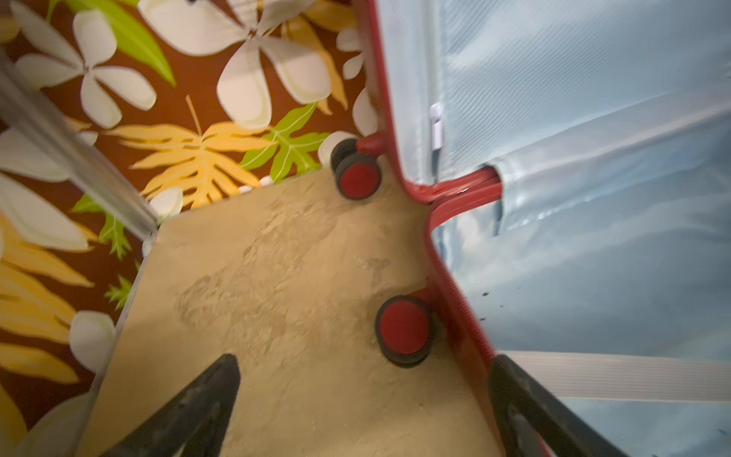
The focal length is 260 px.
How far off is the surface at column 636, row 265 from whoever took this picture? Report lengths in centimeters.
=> About 28.3 centimeters.
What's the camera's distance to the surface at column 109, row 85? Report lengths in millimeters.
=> About 374 millimeters.
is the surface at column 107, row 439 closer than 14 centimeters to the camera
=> Nope.
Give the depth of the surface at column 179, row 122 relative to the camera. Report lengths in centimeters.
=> About 43.0 centimeters.
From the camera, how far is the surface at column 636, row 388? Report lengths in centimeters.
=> About 13.8 centimeters.
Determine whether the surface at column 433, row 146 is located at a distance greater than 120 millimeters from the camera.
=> Yep.
